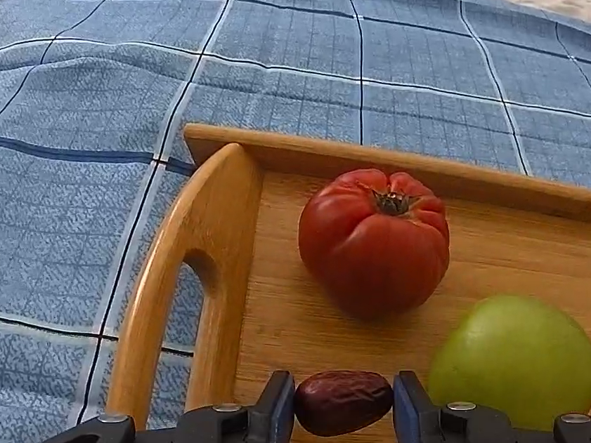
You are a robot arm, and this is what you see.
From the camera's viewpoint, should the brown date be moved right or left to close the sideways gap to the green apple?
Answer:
right
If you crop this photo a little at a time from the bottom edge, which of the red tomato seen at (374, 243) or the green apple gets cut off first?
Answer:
the green apple
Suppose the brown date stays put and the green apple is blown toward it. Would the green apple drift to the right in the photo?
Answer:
no
